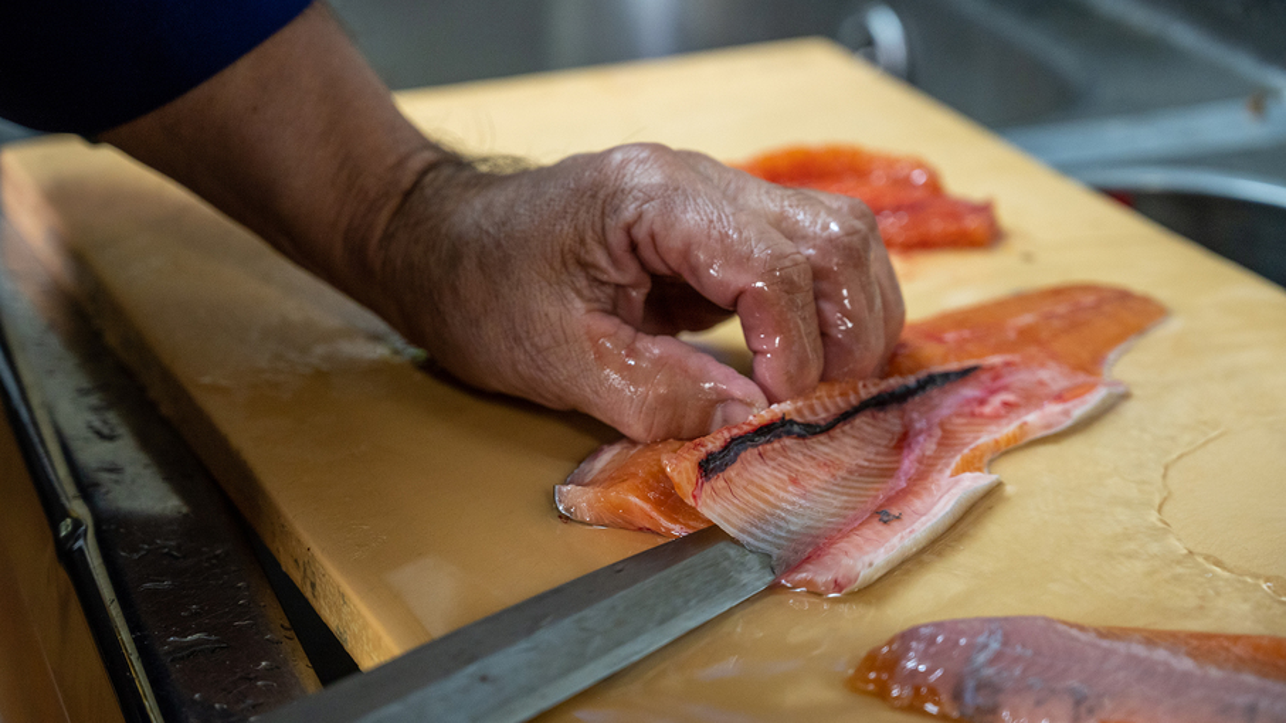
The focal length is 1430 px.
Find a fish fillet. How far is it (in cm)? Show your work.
Pixel: (884, 443)
Opposite edges: (577, 519), (1160, 315)
Apparent size = √((1160 − 577)² + (519 − 315)²) = 618 px
Actual size ≈ 19.5 cm
Depth = focal length × actual size ÷ apparent size = 1430 × 19.5 ÷ 618 = 45.1 cm
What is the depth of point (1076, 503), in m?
0.444
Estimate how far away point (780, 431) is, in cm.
44.0
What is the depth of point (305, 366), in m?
0.512
